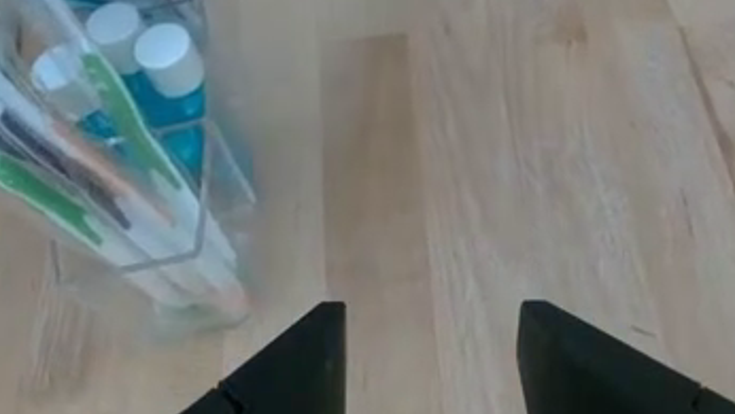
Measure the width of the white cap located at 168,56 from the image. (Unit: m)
The white cap located at 168,56: about 0.021 m.

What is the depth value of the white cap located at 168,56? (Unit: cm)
That's 26.2 cm.

